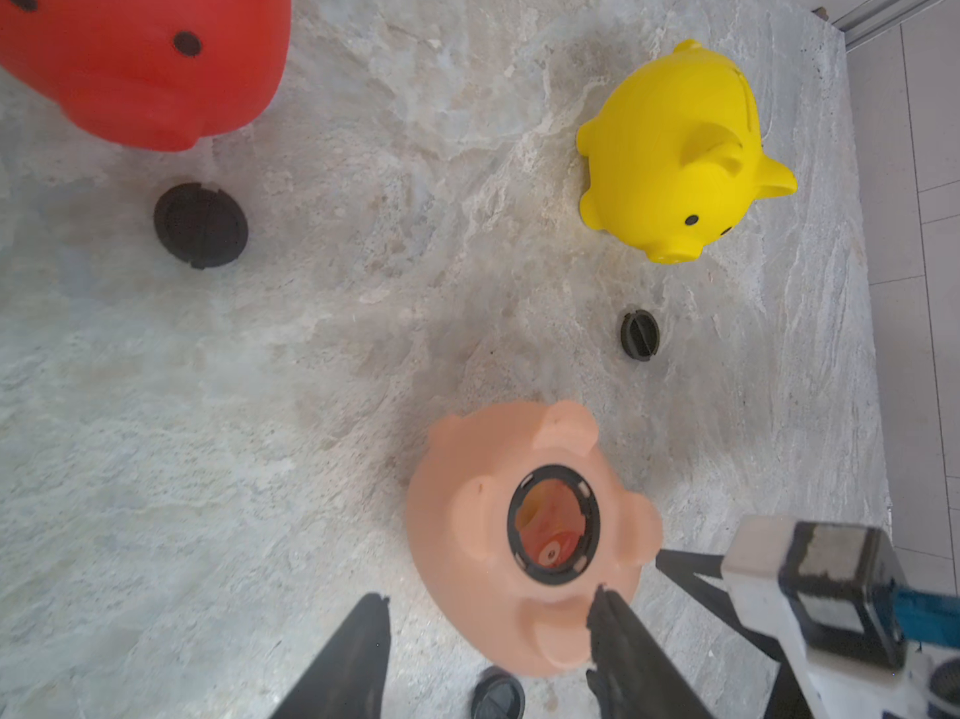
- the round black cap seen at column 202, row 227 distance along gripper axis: 138 millimeters
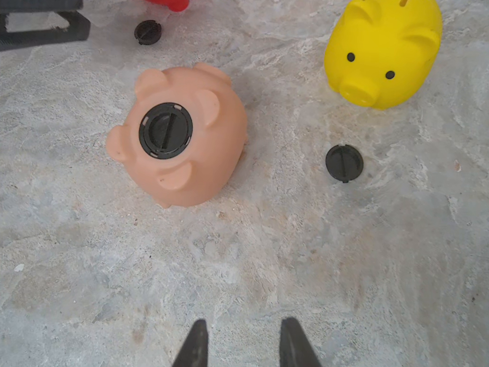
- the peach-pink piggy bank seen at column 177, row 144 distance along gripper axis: 160 millimeters
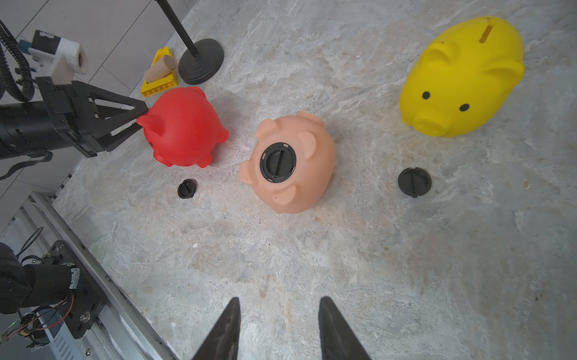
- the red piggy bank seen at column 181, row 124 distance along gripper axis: 239 millimeters
